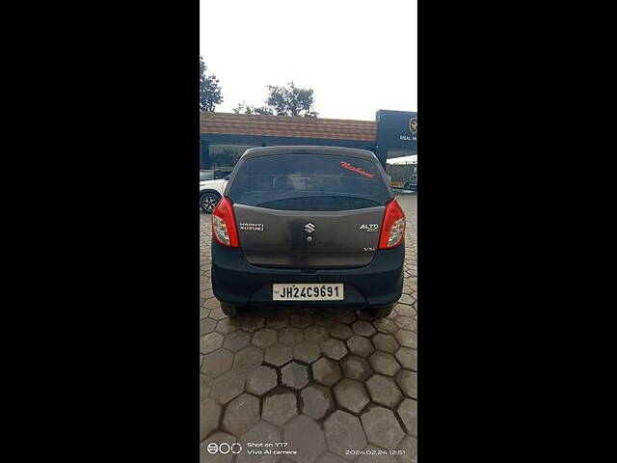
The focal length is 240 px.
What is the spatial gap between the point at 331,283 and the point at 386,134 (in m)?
14.7

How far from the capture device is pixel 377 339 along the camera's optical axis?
2078mm

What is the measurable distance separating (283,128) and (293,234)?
12.9 metres

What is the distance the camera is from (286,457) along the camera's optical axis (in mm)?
1292

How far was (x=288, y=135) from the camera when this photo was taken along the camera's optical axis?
43.1 ft

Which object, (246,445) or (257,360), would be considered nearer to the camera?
(246,445)

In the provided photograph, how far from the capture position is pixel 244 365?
1.82 metres

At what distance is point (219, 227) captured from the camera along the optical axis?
1824mm

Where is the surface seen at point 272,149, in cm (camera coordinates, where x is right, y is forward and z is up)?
(-31, 206, 70)

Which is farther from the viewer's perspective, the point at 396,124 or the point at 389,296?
the point at 396,124

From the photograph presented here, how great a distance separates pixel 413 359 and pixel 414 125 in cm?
1578

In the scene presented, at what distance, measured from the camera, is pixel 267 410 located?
4.90ft

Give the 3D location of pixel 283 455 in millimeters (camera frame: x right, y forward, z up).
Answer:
(-133, 1304, -1209)

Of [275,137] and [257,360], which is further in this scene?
[275,137]

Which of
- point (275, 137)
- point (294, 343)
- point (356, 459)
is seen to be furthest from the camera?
point (275, 137)

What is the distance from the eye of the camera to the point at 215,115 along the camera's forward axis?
1277 cm

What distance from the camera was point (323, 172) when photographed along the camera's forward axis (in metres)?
1.99

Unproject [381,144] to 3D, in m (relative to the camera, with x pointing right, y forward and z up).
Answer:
(4.33, 14.37, 5.19)

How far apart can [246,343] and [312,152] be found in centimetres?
169

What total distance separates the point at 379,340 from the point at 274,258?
117cm

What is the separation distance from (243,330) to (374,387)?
1174 millimetres

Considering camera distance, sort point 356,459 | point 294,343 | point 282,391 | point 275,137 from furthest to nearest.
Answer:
point 275,137
point 294,343
point 282,391
point 356,459

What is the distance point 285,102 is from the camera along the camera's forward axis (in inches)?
1296
